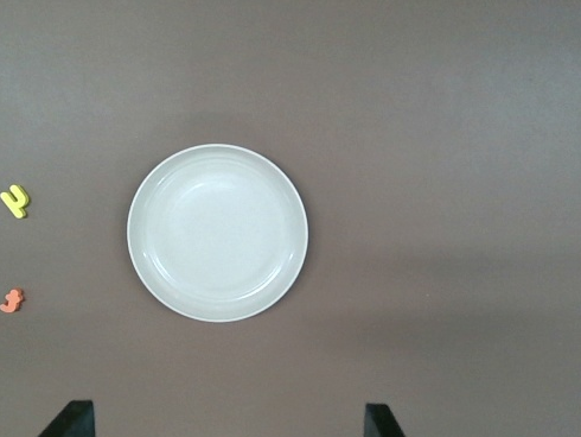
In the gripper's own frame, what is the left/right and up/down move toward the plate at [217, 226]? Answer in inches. left by 1.5 / up by 1.6
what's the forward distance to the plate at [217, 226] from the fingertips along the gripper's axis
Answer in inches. 14.4
